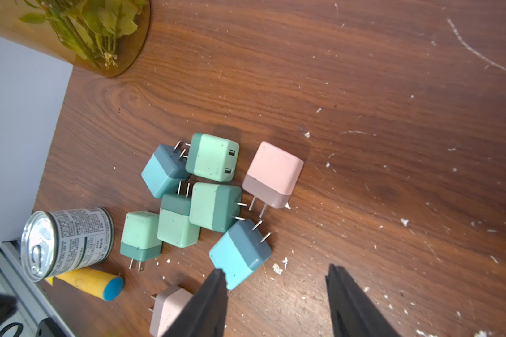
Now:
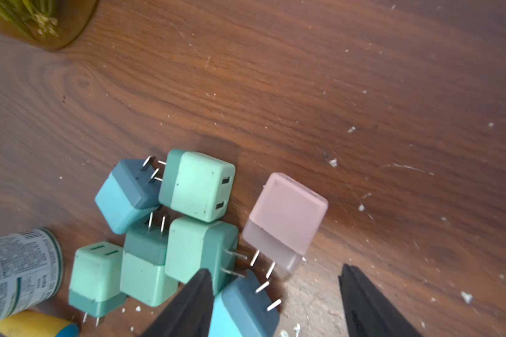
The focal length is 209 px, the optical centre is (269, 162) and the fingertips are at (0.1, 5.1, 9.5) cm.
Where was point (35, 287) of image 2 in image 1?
[95, 246]
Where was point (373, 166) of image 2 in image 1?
[335, 134]
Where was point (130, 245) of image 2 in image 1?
[165, 203]
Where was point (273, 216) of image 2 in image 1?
[263, 170]
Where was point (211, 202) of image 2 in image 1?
[221, 166]
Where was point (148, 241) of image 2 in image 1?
[178, 199]
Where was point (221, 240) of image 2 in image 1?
[228, 192]
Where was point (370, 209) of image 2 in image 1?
[334, 165]
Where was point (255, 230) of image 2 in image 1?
[250, 181]
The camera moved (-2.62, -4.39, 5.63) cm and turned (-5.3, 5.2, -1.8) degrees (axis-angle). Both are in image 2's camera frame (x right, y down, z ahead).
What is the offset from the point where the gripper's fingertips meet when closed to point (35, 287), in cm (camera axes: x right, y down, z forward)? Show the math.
In image 1: (95, 246)
Lens distortion: small
Corrected for the turn = (95, 246) rotated by (5.3, -5.2, 1.8) degrees = (64, 224)
Disparity in y = 224 - 287 = -63 px
Pixels from centre = 224 - 162 = 62 px
Depth = (focal length * move down - pixels from centre * move ahead) / disparity = (209 * (-4.39) - 62 * 5.63) / (-63) = (-917.51 - 349.06) / (-63) = -1266.57 / (-63) = 20.1 cm
Right of the camera ~ -22.8 cm
Down from the camera ~ 11.2 cm
From the fingertips = (right, down, depth) - fingertips = (-22.8, 11.2, 20.1) - (0.1, 5.1, 9.5) = (-22.9, 6.1, 10.6) cm
Between the fingers? no
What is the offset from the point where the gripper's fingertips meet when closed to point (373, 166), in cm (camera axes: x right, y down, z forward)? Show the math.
In image 1: (335, 134)
Lens distortion: small
Corrected for the turn = (335, 134) rotated by (5.3, -5.2, 1.8) degrees = (317, 117)
Disparity in x = 317 - 373 = -56 px
Pixels from centre = 317 - 269 = 48 px
Depth = (focal length * move right - pixels from centre * move ahead) / disparity = (209 * (-2.62) - 48 * 5.63) / (-56) = (-547.58 - 270.24) / (-56) = -817.82 / (-56) = 14.6 cm
Right of the camera = (x - centre x) * depth / focal length = (373 - 269) * 14.6 / 209 = 7.3 cm
Down from the camera = (y - centre y) * depth / focal length = (166 - 162) * 14.6 / 209 = 0.3 cm
From the fingertips = (right, down, depth) - fingertips = (7.3, 0.3, 14.6) - (0.1, 5.1, 9.5) = (7.2, -4.8, 5.1) cm
Between the fingers? no
